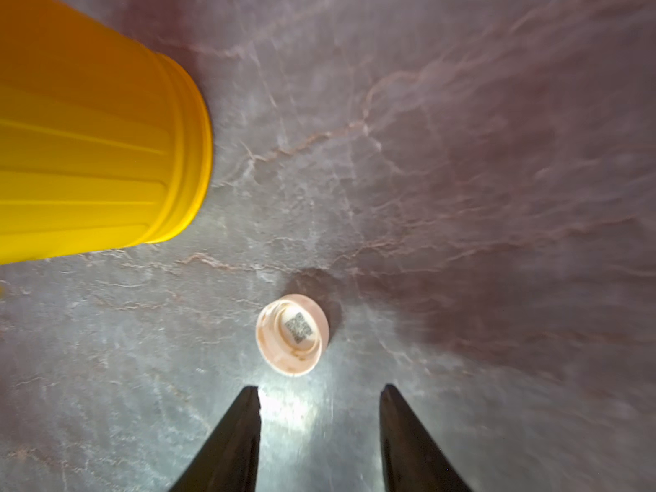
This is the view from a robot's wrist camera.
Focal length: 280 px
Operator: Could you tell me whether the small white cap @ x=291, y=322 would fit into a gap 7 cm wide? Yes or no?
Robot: yes
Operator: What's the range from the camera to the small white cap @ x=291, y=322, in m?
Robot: It's 0.136 m away.
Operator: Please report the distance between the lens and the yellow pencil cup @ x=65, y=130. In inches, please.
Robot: I'd say 3.4 in.
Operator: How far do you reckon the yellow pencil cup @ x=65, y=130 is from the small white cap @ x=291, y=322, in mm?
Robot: My estimate is 106 mm.
